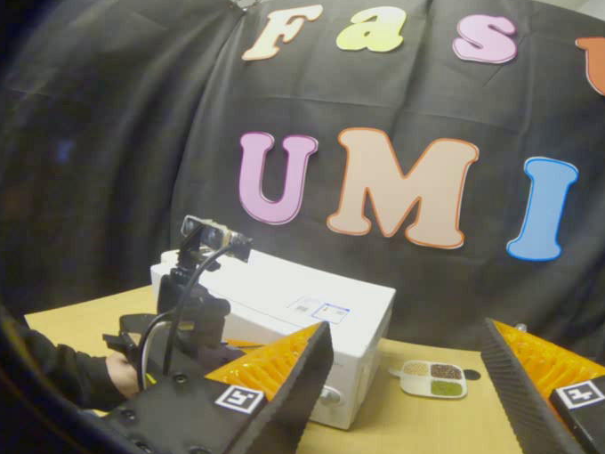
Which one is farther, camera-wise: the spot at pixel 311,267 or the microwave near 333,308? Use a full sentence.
When the spot at pixel 311,267 and the microwave near 333,308 are compared by camera distance, the farther is the spot at pixel 311,267.

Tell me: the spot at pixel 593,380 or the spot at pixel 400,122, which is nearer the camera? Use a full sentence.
Depth-wise, of the spot at pixel 593,380 and the spot at pixel 400,122, the nearer is the spot at pixel 593,380.

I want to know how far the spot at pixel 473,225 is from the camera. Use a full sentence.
The camera is separated from the spot at pixel 473,225 by 601 millimetres.

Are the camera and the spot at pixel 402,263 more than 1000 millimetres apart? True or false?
False.

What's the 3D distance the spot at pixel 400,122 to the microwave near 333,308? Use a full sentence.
The segment joining the spot at pixel 400,122 and the microwave near 333,308 has a length of 548 millimetres.

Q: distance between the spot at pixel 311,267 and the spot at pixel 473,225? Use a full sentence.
As the crow flies, the spot at pixel 311,267 to the spot at pixel 473,225 is 471 millimetres.

